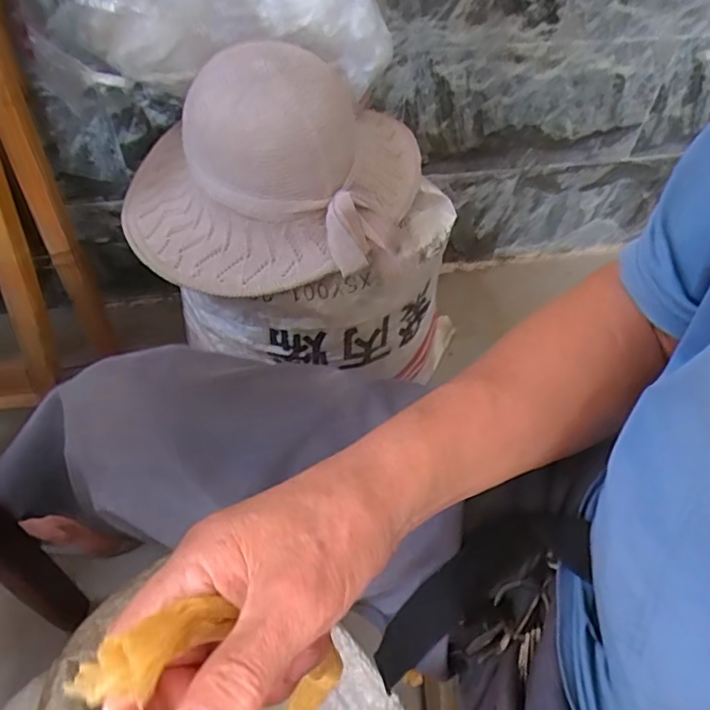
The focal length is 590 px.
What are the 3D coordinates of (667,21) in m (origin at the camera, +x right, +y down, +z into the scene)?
(0.441, -0.471, 0.835)

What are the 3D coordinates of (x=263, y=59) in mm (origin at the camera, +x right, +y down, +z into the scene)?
(-83, -269, 539)

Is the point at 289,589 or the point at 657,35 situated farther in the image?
the point at 657,35

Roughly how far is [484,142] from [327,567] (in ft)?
2.773

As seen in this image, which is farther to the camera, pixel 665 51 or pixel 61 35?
pixel 665 51

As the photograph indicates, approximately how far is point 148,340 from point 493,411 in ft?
3.124

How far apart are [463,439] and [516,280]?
95.2 cm

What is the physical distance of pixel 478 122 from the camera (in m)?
0.896

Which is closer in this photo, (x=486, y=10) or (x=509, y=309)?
(x=486, y=10)

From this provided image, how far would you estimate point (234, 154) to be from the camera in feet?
1.740

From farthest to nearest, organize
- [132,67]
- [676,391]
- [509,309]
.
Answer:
[509,309], [132,67], [676,391]

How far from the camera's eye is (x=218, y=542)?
0.729 ft

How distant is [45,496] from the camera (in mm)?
587

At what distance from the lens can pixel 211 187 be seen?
1.840 ft

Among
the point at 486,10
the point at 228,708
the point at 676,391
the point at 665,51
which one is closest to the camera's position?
the point at 228,708

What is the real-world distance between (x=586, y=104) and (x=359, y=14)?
47.8 cm

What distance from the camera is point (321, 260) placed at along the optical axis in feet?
1.874

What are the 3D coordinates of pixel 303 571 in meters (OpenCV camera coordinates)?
(-0.019, 0.078, 0.213)

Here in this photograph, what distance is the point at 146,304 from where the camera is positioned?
3.391 feet

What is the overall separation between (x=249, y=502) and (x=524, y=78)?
82.8 cm

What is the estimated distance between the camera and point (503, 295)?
1166mm

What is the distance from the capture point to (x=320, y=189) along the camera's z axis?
0.559m

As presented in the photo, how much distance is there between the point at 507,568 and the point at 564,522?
44mm
